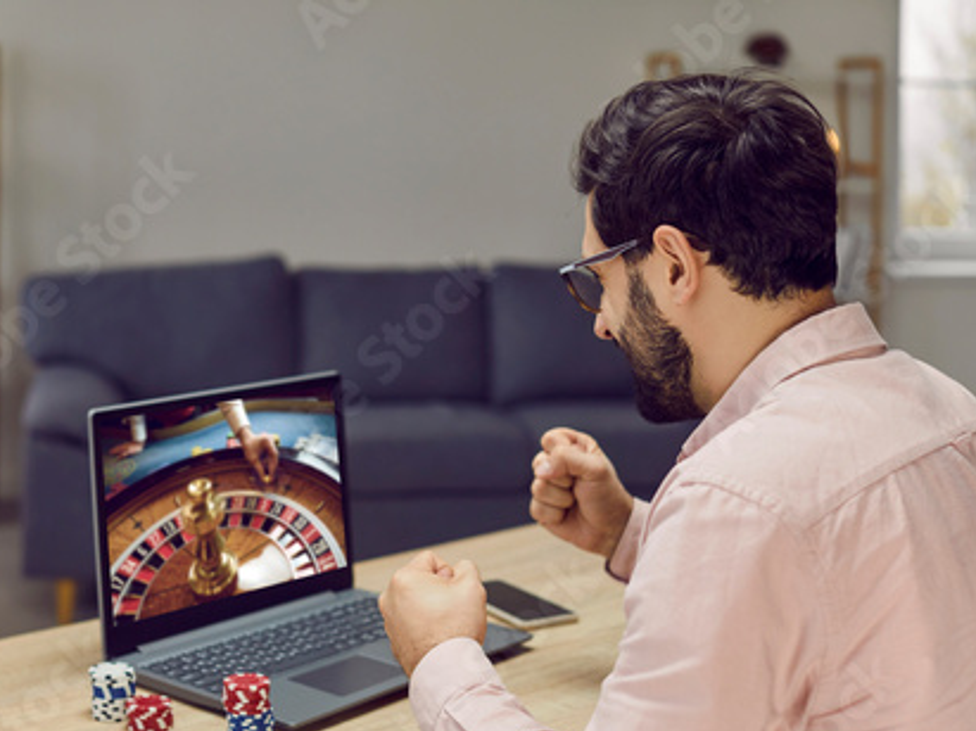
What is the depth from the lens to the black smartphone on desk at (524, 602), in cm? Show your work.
Edge pixels: (483, 582), (574, 622)
True size parallel to the image plane ≈ 10.9 cm
Size in pixels = √((574 - 483)² + (622 - 582)²) = 99 px
Focal length ≈ 1360 px
Distance from the camera = focal length · true size / size in pixels = 1360 · 10.9 / 99 = 149.7 cm
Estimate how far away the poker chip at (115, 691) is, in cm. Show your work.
Edge pixels: (112, 661), (112, 722)
True size parallel to the image plane ≈ 5.3 cm
Size in pixels = 722 - 661 = 61 px
Distance from the camera = focal length · true size / size in pixels = 1360 · 5.3 / 61 = 118.2 cm
